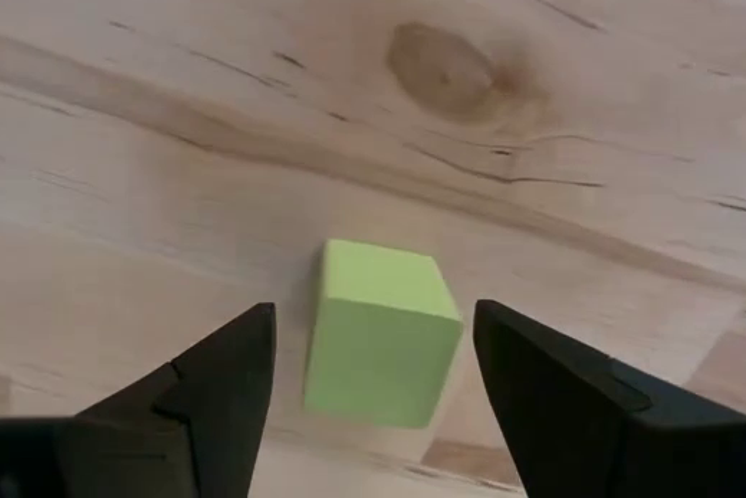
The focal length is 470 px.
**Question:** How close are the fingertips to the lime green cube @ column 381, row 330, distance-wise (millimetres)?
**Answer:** Around 16 mm, I'd say.

